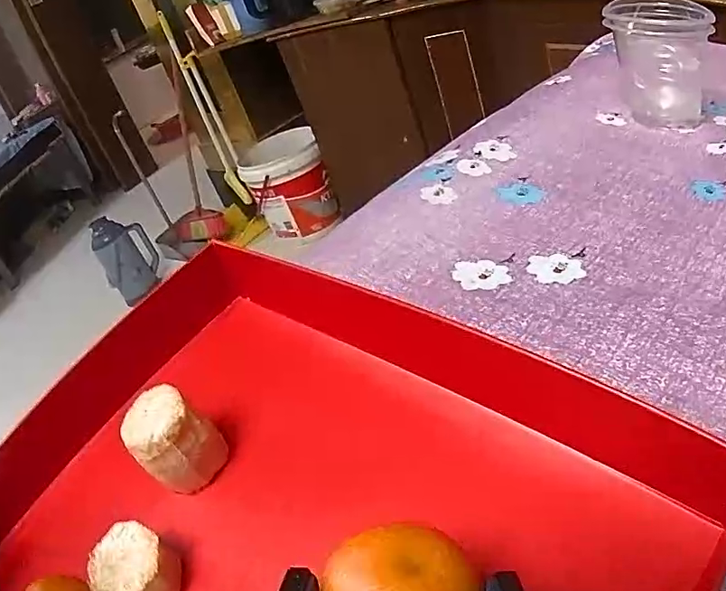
The spot at pixel 27,524 is at a depth of 19 centimetres.
The image puts the spot at pixel 476,318 at a depth of 23 centimetres.
The estimated depth of the spot at pixel 219,220 from the camera is 216 centimetres.
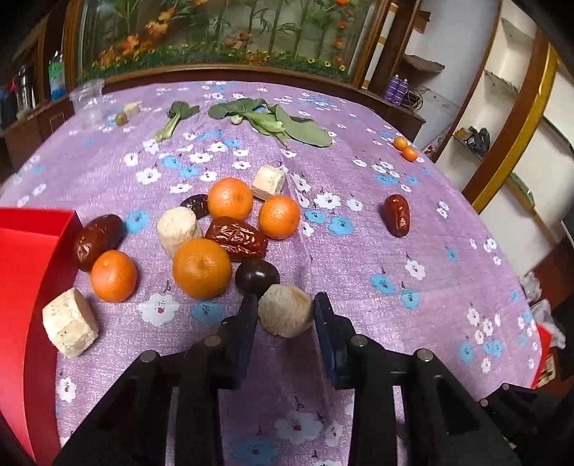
The spot at pixel 306,313 is at a depth of 11 centimetres.
The image puts the spot at pixel 451,322 at a depth of 16 centimetres.
The estimated depth of the spot at pixel 399,198 from the camera is 21 centimetres.
